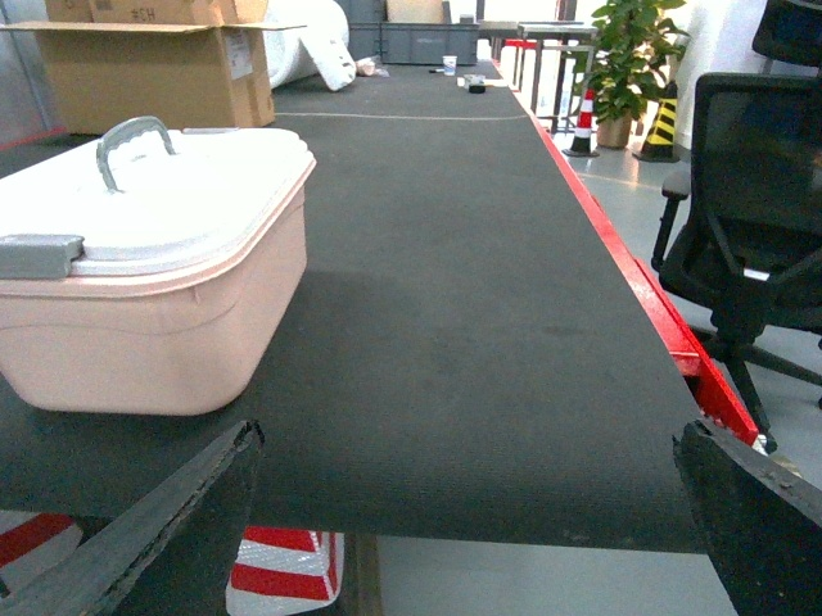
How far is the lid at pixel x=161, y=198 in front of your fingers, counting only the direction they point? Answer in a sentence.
The axial distance from the jaws to the lid at pixel x=161, y=198 is 12.1 in.
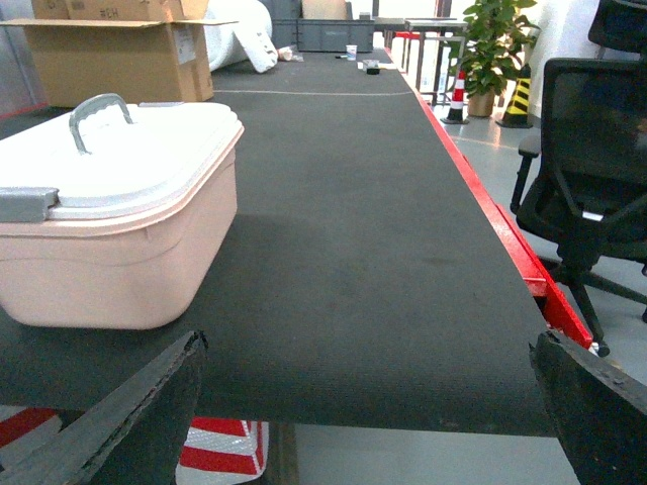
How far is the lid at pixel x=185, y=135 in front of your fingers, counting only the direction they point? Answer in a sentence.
The axial distance from the jaws to the lid at pixel x=185, y=135 is 15.1 in.
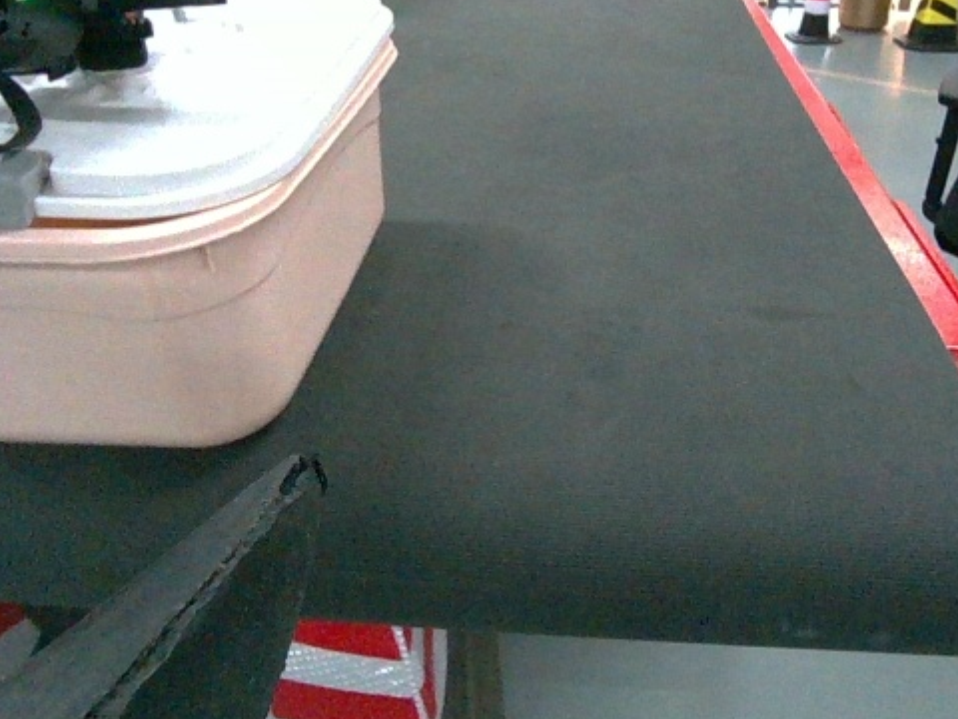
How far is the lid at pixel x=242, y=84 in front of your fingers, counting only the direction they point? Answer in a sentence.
The axial distance from the jaws to the lid at pixel x=242, y=84 is 13.5 in.
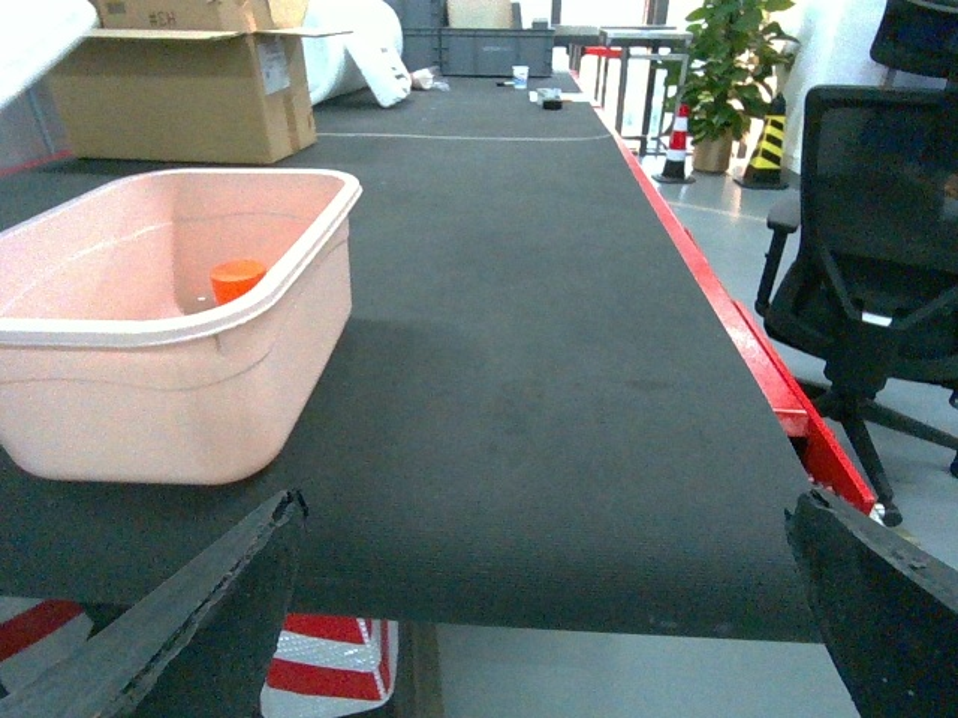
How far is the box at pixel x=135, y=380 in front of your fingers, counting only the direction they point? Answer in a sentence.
The axial distance from the jaws to the box at pixel x=135, y=380 is 8.7 in.
